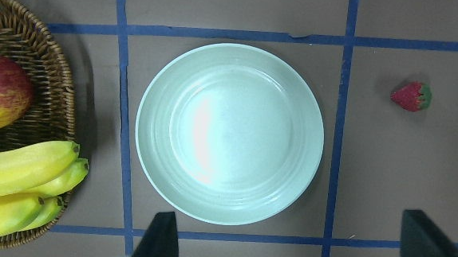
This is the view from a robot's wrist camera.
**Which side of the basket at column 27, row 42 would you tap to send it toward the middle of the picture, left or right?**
Left

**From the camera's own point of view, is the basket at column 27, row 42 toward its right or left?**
Left

